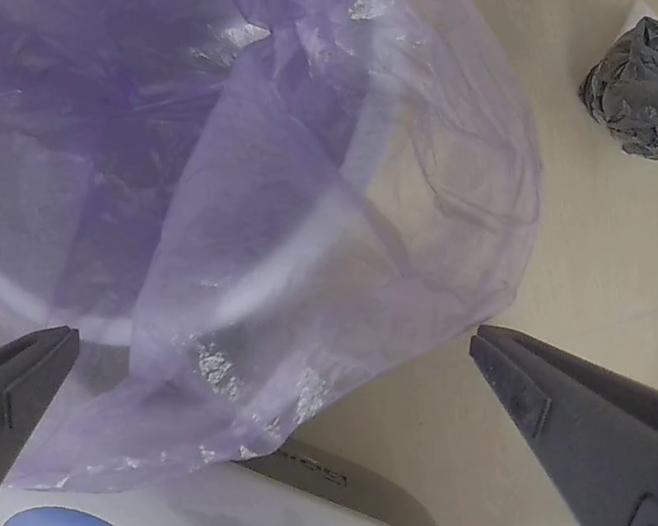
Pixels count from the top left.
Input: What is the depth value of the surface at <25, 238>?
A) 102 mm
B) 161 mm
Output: B)
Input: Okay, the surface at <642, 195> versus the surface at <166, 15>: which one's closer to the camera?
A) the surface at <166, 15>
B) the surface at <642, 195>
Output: A)
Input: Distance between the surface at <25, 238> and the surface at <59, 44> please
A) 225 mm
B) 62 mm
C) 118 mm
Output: C)
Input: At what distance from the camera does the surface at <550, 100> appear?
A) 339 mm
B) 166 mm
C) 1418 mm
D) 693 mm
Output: A)
